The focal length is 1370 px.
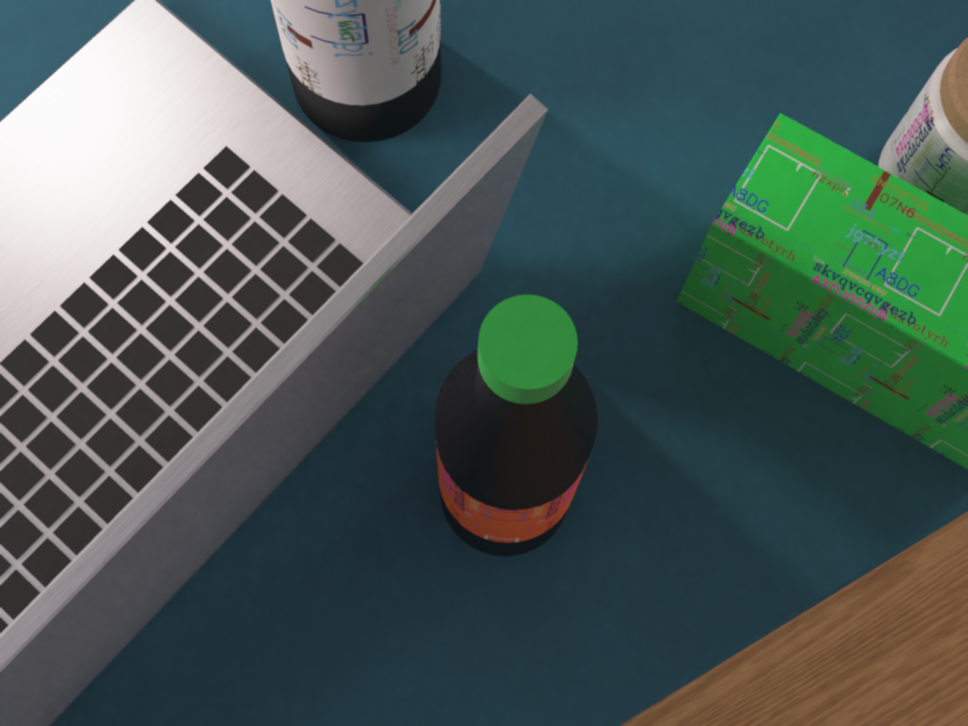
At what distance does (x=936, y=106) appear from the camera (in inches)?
23.71

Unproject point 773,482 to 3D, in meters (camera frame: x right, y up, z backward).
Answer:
(0.135, -0.056, -0.639)

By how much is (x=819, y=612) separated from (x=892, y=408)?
0.935m

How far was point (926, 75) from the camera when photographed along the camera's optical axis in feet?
2.302

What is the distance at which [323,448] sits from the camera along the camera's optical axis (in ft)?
2.102

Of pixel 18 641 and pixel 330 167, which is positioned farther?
pixel 330 167

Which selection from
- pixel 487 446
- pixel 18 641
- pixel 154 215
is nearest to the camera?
pixel 18 641

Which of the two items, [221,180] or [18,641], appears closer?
[18,641]

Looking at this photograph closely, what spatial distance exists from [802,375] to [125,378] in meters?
0.318

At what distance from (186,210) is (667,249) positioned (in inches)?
9.21

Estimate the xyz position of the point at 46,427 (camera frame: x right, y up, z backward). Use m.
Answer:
(-0.200, -0.029, -0.628)

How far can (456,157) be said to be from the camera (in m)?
0.684

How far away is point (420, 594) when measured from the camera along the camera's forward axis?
62.2 cm

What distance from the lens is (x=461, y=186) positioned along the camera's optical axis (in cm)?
44.9

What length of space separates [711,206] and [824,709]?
95.5 cm

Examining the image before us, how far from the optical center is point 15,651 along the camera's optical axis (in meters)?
0.404

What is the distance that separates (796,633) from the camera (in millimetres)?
1504
